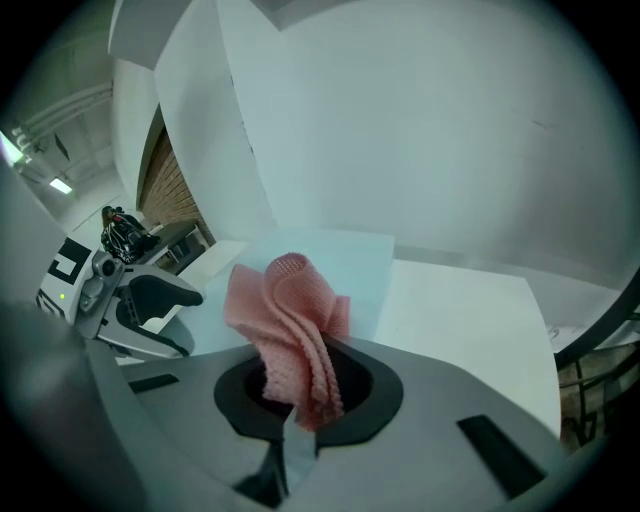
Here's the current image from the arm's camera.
Camera-to-spot at pixel 346,268 range? Roughly is fine. Approximately 0.18 m.
Please tell me the depth of the spot at pixel 439,196 as seen from the camera. Roughly is fine. The spot at pixel 439,196 sits about 0.21 m away.
What depth does the camera see the spot at pixel 307,117 at? Roughly is fine. Estimated at 0.19 m.
